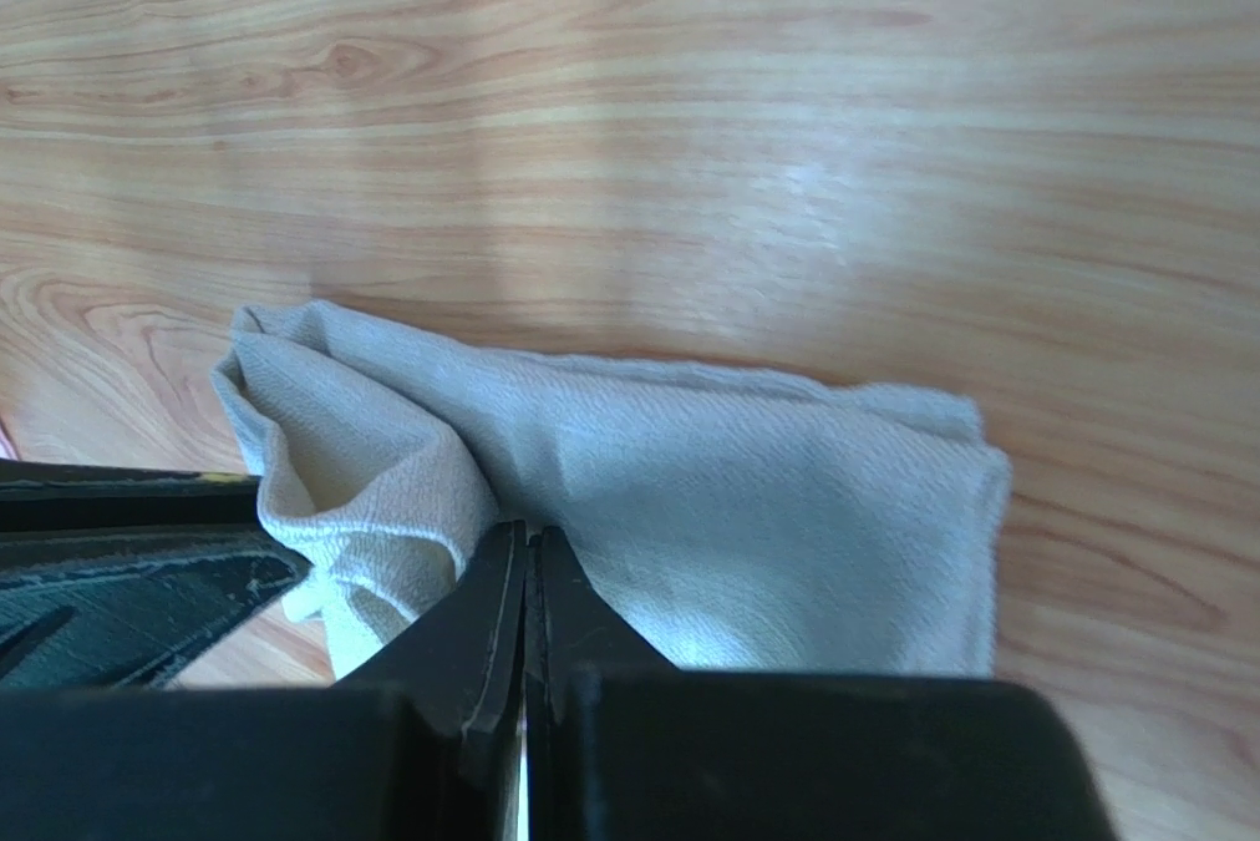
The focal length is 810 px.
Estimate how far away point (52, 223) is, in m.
0.24
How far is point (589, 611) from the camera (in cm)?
9.9
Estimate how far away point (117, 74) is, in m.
0.19
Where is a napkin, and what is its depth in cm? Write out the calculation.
Position in the image: (712, 506)
Endpoints: (259, 482), (995, 553)
Size in the image = √((995 − 259)² + (553 − 482)²) = 739 px
Actual size ≈ 11.3 cm
Distance = focal length × actual size / size in the image = 810 × 11.3 / 739 = 12.4 cm
